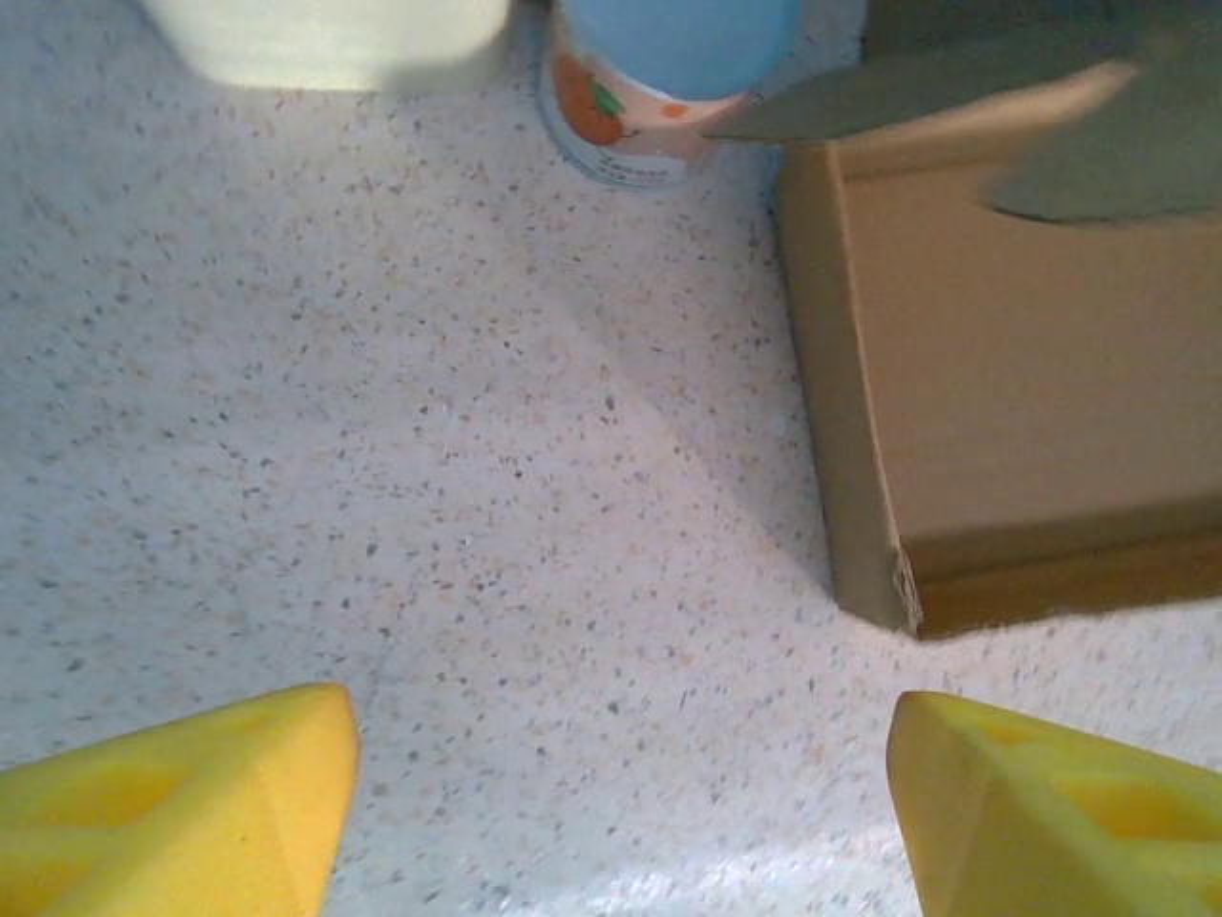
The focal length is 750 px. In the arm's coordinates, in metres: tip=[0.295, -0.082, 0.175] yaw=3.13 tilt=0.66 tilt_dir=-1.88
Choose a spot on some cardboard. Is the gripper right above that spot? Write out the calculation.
Cardboard: at (1012, 377)
Where the gripper would land: (517, 633)
Gap right in the image ~ 0.195 m
Gap up in the image ~ 0.098 m
Image right, in the arm's axes = (cos(yaw), sin(yaw)) = (cos(3.13), sin(3.13)) = (-1.000, 0.012)
Image up, in the arm's axes = (-sin(yaw), cos(yaw)) = (-0.012, -1.000)
Move = gap right * image right + gap up * image up = 0.195 * (-1.000, 0.012) + 0.098 * (-0.012, -1.000) = (-0.196, -0.096) m
Goal = tip + move = (0.295, -0.082) + (-0.196, -0.096) = (0.099, -0.178) m
Length of the move = sqrt((-0.196)**2 + (-0.096)**2) = 0.218 m
Lined up (within 0.02 m)? 0.218 >= 0.02, so no
